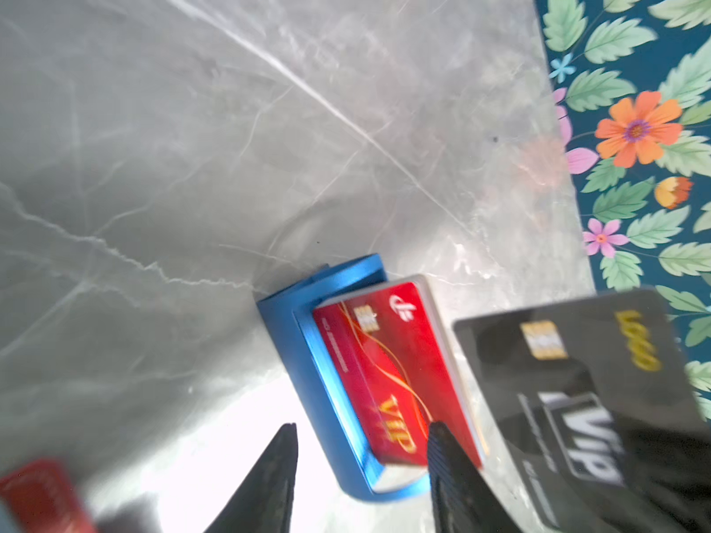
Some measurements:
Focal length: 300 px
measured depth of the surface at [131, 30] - 4.8 in
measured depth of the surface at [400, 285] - 4.4 in
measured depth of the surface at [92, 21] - 4.6 in
